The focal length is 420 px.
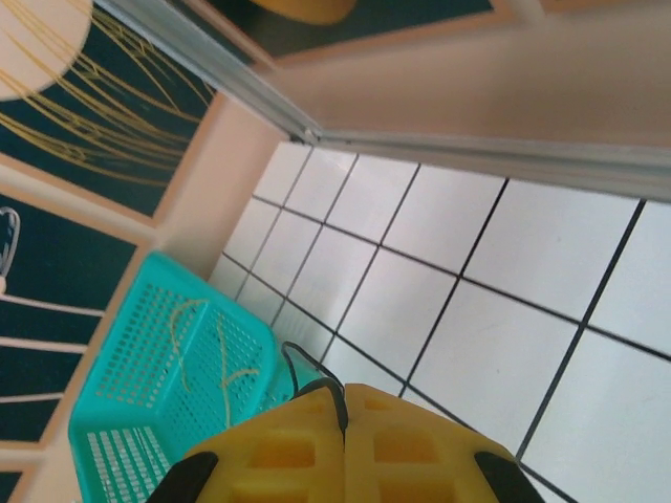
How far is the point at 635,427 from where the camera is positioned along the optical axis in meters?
0.235

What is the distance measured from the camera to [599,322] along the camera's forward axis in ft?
0.872

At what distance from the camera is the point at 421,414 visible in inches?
2.96

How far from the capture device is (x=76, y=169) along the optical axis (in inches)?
20.33

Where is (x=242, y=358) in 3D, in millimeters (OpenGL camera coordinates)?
(-113, -126, -507)

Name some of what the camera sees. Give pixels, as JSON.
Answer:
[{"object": "black cable", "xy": [320, 384]}]

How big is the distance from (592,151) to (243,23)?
1.249 ft

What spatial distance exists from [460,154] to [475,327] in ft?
0.579

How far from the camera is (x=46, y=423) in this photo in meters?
0.574

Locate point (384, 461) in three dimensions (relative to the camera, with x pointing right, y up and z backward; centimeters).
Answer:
(0.9, -3.7, -7.3)

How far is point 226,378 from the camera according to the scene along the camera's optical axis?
0.514 meters

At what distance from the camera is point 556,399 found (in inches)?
10.50

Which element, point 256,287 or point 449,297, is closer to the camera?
point 449,297

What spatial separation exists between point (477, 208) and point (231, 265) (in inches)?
14.90

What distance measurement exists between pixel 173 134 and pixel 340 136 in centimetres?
23.4

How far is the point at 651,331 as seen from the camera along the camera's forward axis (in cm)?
24.6

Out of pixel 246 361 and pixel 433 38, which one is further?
pixel 246 361

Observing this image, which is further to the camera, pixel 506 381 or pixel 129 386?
pixel 129 386
